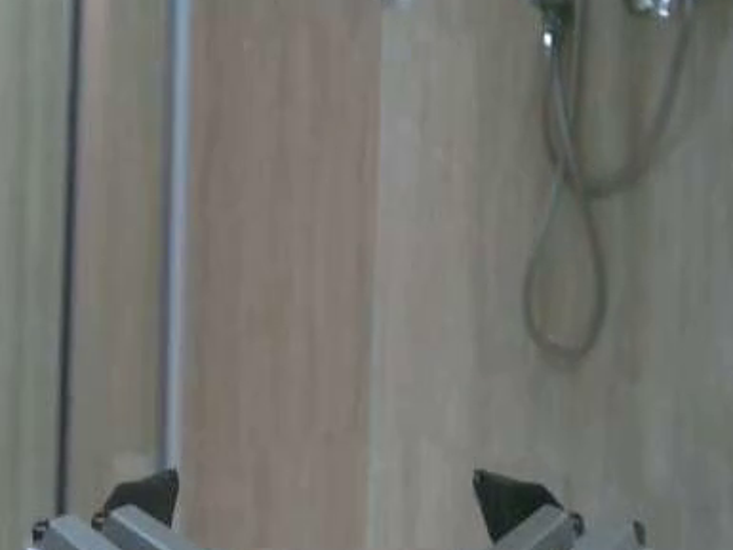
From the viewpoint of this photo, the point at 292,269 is 1.149 metres away.
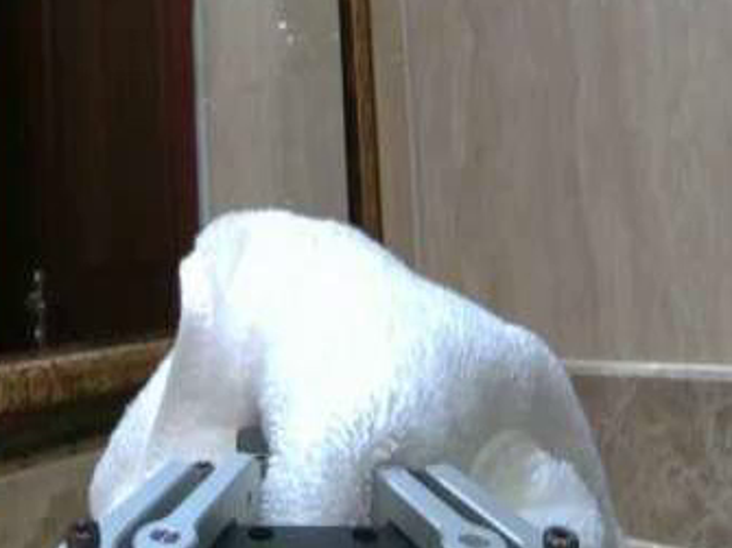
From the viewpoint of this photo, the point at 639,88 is 0.704 metres away.
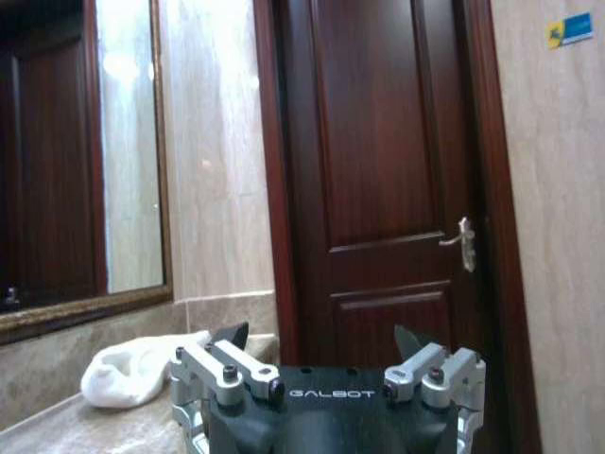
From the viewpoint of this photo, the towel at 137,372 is 0.693 metres away.
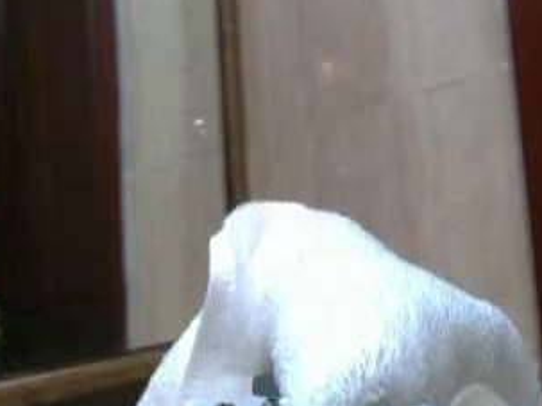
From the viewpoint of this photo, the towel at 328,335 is 0.199 metres away.
